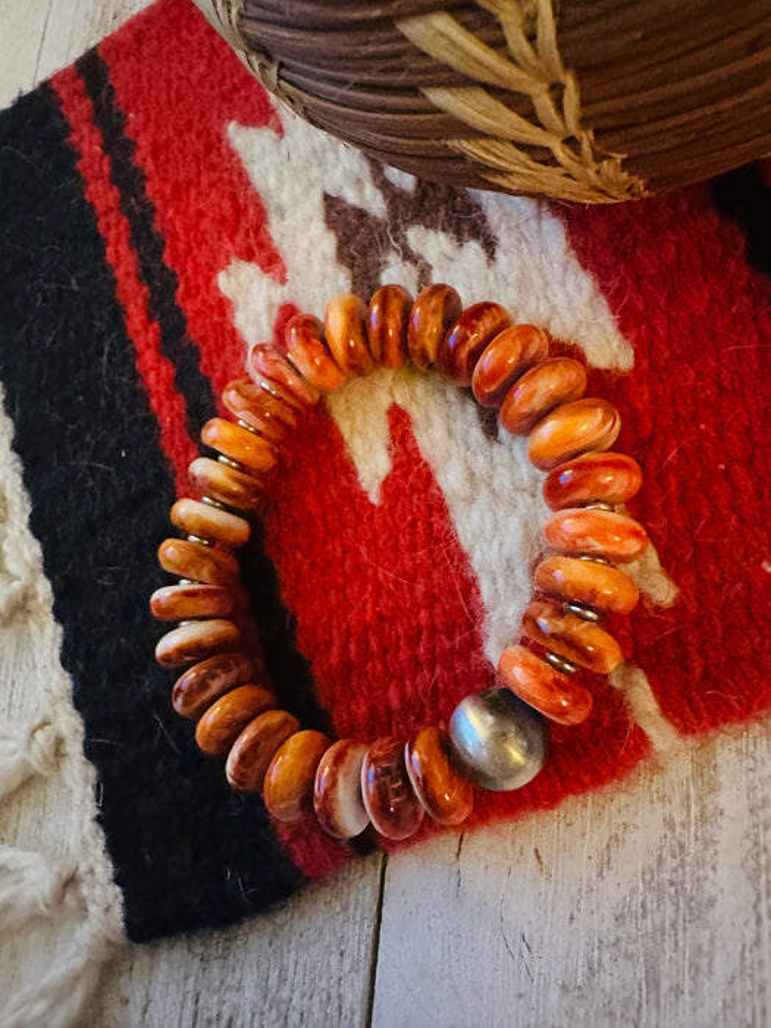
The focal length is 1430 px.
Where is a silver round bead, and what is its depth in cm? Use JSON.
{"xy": [498, 739], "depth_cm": 21.3}
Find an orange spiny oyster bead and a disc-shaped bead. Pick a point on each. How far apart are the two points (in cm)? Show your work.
Orange spiny oyster bead: pixel (595, 533), depth ≈ 21.3 cm
Disc-shaped bead: pixel (586, 583), depth ≈ 21.2 cm
Gap across the image ≈ 0.8 cm
Depth gap = 21.3 − 21.2 = 0.1 cm
Straight-line distance = √(gap across the image² + depth gap²) = √(0.8² + 0.1²) = 0.8 cm
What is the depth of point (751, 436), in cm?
22.6
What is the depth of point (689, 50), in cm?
17.7
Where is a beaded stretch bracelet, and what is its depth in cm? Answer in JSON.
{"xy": [547, 627], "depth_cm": 21.5}
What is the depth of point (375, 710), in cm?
23.7
